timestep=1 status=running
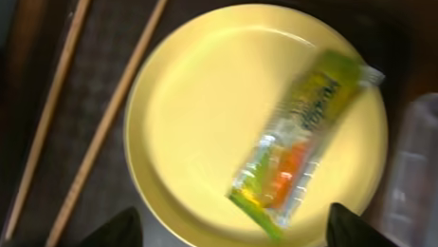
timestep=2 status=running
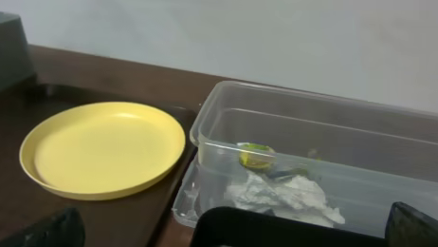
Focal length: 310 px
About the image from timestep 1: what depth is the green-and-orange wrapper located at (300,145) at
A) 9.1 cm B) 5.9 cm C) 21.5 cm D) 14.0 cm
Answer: C) 21.5 cm
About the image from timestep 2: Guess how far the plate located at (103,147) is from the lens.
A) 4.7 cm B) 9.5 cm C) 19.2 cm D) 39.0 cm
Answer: D) 39.0 cm
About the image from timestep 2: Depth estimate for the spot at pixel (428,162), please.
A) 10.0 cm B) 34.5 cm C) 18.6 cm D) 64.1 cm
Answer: B) 34.5 cm
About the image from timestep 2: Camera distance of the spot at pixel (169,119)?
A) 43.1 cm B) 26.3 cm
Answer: A) 43.1 cm
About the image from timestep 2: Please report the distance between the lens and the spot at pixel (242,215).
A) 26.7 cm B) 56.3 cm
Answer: A) 26.7 cm
